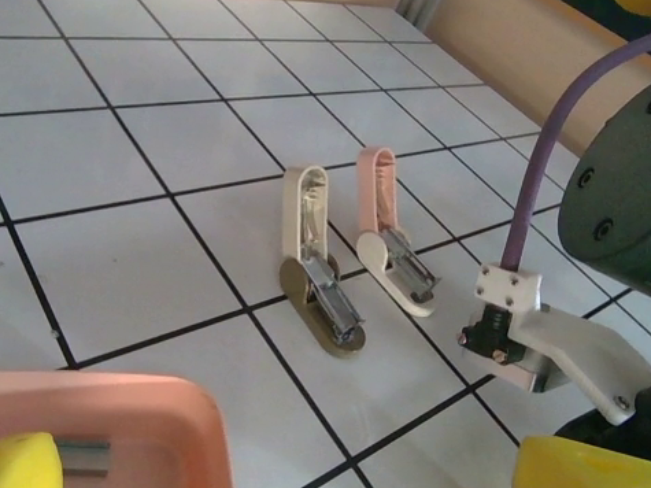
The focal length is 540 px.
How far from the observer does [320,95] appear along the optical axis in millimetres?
527

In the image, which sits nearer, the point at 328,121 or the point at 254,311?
the point at 254,311

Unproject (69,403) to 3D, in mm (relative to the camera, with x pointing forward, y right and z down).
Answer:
(206, -102, 64)

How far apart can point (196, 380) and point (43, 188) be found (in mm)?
155

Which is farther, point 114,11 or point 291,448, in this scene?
point 114,11

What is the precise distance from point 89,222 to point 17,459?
0.255m

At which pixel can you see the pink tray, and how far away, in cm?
(193, 413), 21.7 cm

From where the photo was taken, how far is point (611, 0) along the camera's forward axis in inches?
25.90

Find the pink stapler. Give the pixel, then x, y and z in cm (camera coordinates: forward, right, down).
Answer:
(381, 207), at (36.8, 3.7, -2.4)

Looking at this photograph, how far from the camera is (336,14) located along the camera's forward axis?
0.701 metres

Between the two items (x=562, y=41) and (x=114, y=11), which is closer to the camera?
(x=114, y=11)

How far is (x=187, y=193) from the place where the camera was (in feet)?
1.172

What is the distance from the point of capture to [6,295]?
255 millimetres

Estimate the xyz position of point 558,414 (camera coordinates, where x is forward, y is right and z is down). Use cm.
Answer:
(34.1, 14.3, 10.5)

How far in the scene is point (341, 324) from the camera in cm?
30.3

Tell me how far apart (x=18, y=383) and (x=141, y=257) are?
125 mm

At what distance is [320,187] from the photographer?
1.011 ft

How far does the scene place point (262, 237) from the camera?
0.354 m

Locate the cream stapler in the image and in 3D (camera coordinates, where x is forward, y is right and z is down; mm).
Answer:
(307,228), at (313, -11, -9)

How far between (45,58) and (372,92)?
31.2 centimetres
